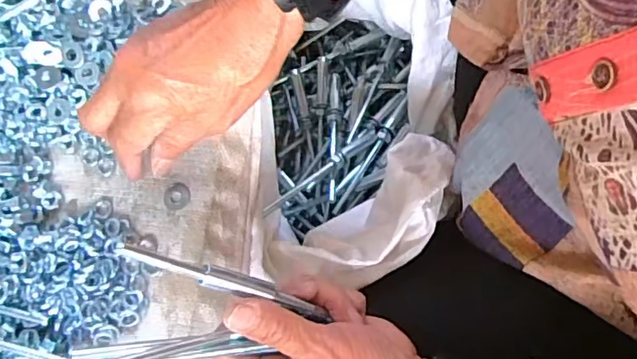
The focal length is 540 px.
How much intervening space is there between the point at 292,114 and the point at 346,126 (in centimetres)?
5.9

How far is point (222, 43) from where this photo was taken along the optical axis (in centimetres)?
30.2

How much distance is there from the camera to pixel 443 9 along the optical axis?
0.471 meters

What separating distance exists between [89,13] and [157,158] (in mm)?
145

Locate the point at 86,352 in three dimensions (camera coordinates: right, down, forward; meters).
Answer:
(-0.150, 0.112, 0.357)

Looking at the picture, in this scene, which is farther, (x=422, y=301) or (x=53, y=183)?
(x=53, y=183)

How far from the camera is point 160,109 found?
0.984 feet

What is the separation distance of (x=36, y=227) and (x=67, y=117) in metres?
0.080

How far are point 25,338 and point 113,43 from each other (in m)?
0.211

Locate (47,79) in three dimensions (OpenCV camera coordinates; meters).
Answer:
(-0.195, -0.072, 0.399)

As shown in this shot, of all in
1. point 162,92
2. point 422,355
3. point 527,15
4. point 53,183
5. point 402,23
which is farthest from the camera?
point 402,23

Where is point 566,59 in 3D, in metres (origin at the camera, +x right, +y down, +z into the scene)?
(0.111, -0.054, 0.240)

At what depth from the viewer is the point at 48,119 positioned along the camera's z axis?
399mm

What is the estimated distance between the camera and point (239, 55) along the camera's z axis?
304 mm

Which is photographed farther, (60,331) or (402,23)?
(402,23)

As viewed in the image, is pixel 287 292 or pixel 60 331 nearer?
pixel 287 292

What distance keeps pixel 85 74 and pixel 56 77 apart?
2.1cm

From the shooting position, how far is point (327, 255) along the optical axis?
1.204 feet

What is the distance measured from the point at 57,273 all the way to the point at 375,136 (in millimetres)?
291

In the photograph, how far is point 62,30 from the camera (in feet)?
1.355

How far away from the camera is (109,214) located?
1.270ft

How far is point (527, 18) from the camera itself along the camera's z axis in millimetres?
270

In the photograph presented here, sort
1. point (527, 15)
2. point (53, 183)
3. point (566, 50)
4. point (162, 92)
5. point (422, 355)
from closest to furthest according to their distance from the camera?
point (566, 50) → point (527, 15) → point (162, 92) → point (422, 355) → point (53, 183)
